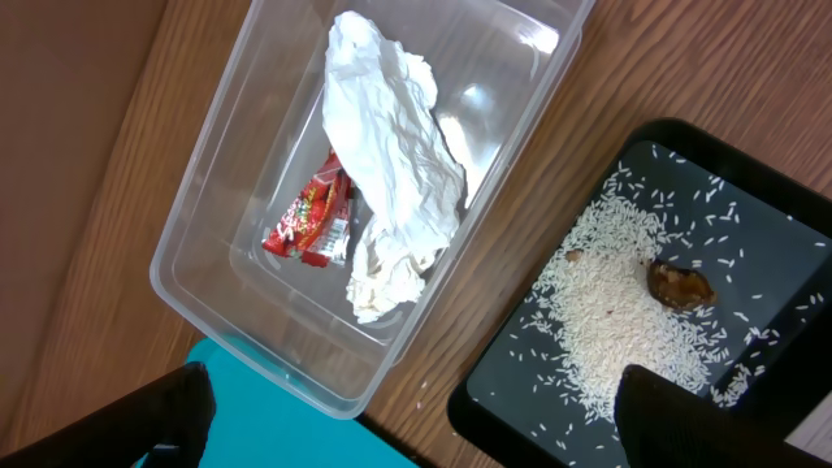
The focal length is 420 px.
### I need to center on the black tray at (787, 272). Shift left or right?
Right for the black tray.

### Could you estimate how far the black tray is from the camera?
Estimated at 0.289 m.

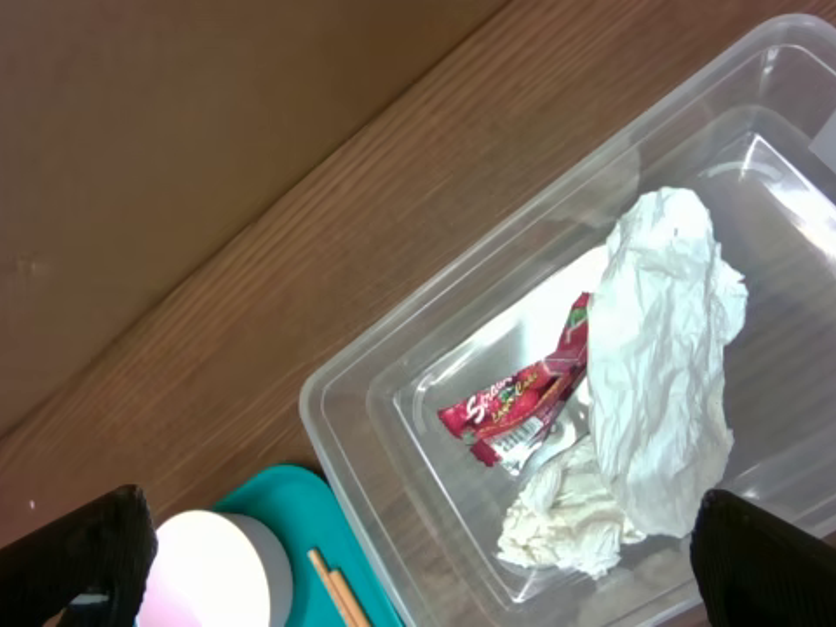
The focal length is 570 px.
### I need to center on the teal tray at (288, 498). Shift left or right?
Left for the teal tray.

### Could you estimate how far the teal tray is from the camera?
Estimated at 0.428 m.

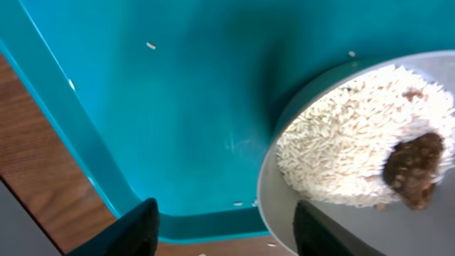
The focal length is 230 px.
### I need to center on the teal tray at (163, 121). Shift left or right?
Left for the teal tray.

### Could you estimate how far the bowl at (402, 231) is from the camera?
Estimated at 0.132 m.

